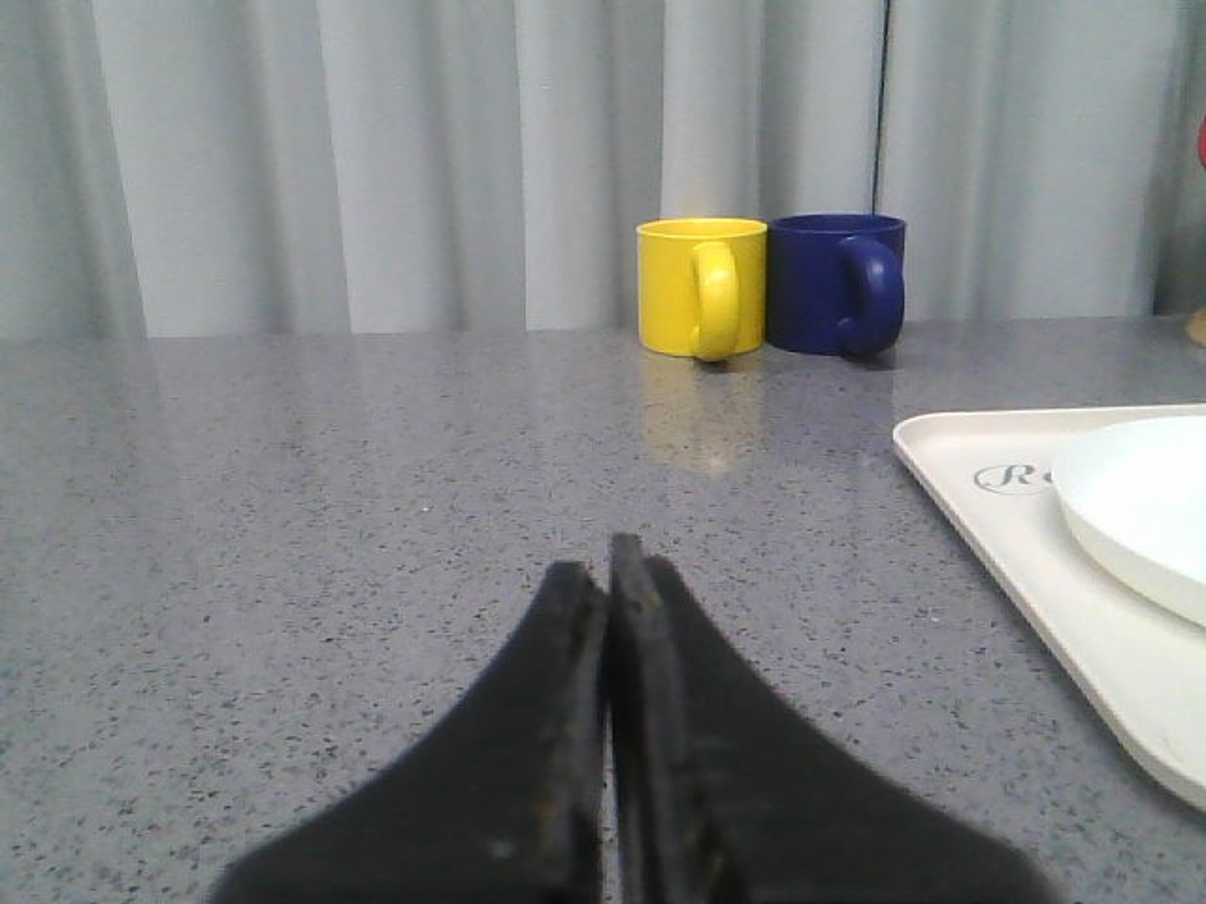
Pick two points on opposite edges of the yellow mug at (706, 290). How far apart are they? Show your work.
Real span ≈ 8.3 cm
Edges: (639, 290), (764, 290)
Span in pixels = 764 - 639 = 125 px
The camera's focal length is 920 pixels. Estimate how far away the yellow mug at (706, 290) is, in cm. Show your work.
Depth = focal length · real span / span in pixels = 920 · 8.3 / 125 = 61.1 cm
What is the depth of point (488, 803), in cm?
6.6
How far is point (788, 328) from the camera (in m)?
0.615
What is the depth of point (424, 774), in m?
0.070
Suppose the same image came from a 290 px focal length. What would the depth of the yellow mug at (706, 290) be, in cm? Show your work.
Depth = focal length · real span / span in pixels = 290 · 8.3 / 125 = 19.3 cm
